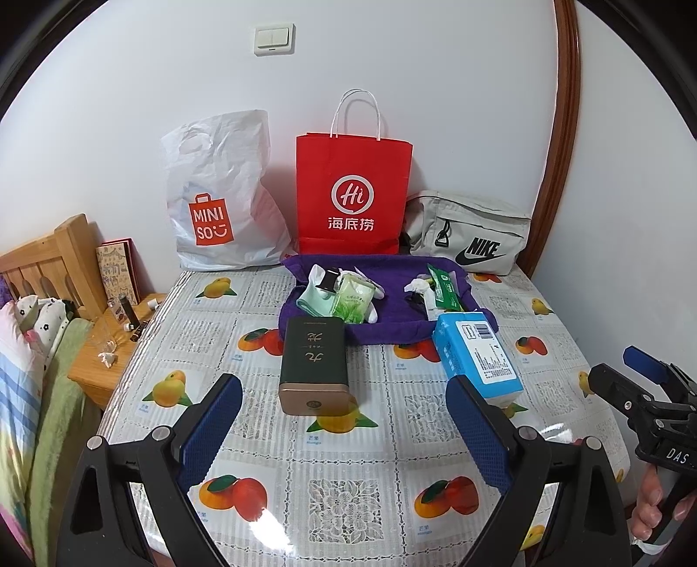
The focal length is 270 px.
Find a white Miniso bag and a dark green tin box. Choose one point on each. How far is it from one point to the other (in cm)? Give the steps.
White Miniso bag: pixel (217, 201), depth ~ 41.3 cm
Dark green tin box: pixel (315, 363), depth ~ 30.8 cm
Offset across the image ~ 31.6 cm
Depth offset = 41.3 - 30.8 = 10.5 cm
Distance = sqrt(offset across the image**2 + depth offset**2) = sqrt(31.6**2 + 10.5**2) = 33.3 cm
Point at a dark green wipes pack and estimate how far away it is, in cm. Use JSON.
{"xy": [444, 285], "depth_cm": 48.7}
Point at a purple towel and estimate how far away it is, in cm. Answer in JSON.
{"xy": [383, 327], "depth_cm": 40.1}
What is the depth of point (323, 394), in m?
0.287
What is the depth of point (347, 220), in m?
0.544
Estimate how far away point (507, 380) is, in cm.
30.7
